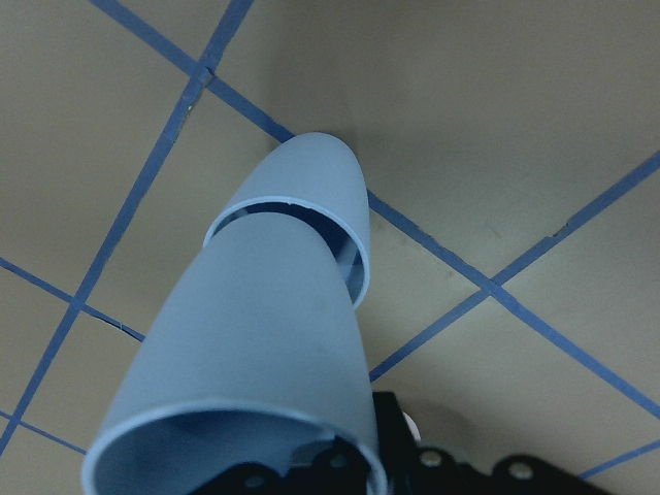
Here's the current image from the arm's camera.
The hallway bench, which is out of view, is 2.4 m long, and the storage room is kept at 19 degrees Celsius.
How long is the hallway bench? The hallway bench is 2.4 m long.
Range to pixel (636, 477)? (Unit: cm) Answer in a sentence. Pixel (636, 477) is at a depth of 44.8 cm.
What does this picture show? It shows two light blue cups, with the nearer one at the gripper and the other lying just beyond it over a tan surface marked with blue lines.
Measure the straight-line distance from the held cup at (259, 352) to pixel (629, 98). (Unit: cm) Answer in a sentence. The held cup at (259, 352) and pixel (629, 98) are 24.8 cm apart.
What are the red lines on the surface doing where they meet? The lines are blue, and they cross.
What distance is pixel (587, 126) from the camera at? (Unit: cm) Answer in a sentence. Pixel (587, 126) lies at roughly 26.9 cm from the camera.
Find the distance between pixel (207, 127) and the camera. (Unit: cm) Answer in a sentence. Pixel (207, 127) lies at roughly 30.0 cm from the camera.
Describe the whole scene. The camera looks down at a tan surface divided by crossing blue lines. A light blue cup is close to the camera, with dark gripper parts beside it at the bottom edge. A second cup of the same colour is just beyond it, with its open end facing the first.
